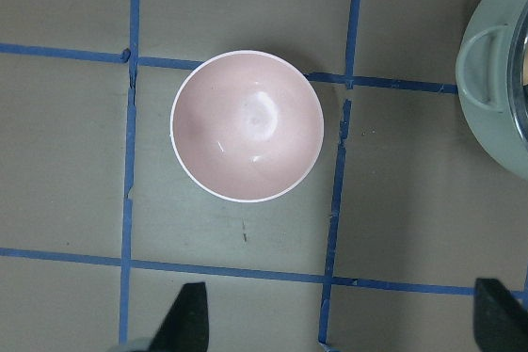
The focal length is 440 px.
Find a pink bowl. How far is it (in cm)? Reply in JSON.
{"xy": [248, 122], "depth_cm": 48.0}
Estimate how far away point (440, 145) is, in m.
0.493
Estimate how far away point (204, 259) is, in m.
0.513
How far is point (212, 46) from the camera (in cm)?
47.7
